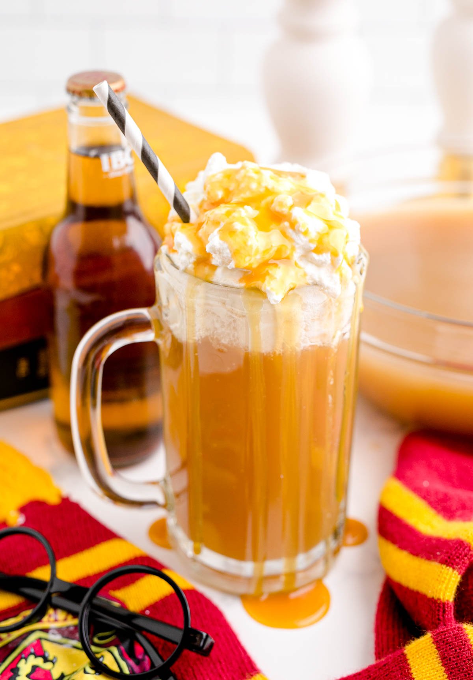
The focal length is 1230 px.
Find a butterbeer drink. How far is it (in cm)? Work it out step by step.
Pixel: (245, 374)
Endpoints: (235, 589), (259, 167)
Size in the image = √((259 - 235)² + (589 - 167)²) = 423 px
Actual size ≈ 19.2 cm
Depth = focal length · actual size / size in the image = 1230 · 19.2 / 423 = 55.8 cm
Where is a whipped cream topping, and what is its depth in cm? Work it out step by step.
Pixel: (265, 230)
Endpoints: (170, 215), (359, 243)
Size in the image = √((359 - 170)² + (243 - 215)²) = 191 px
Actual size ≈ 8.3 cm
Depth = focal length · actual size / size in the image = 1230 · 8.3 / 191 = 53.5 cm
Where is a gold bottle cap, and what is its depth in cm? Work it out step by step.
Pixel: (92, 79)
Endpoints: (66, 85), (123, 79)
Size in the image = √((123 - 66)² + (85 - 79)²) = 57 px
Actual size ≈ 2.9 cm
Depth = focal length · actual size / size in the image = 1230 · 2.9 / 57 = 62.6 cm
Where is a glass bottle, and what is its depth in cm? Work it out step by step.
Pixel: (103, 275)
Endpoints: (87, 74), (117, 463)
Size in the image = √((117 - 87)² + (463 - 74)²) = 390 px
Actual size ≈ 20.5 cm
Depth = focal length · actual size / size in the image = 1230 · 20.5 / 390 = 64.7 cm
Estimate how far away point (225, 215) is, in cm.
53.1
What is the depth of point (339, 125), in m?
0.836
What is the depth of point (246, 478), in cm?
57.6
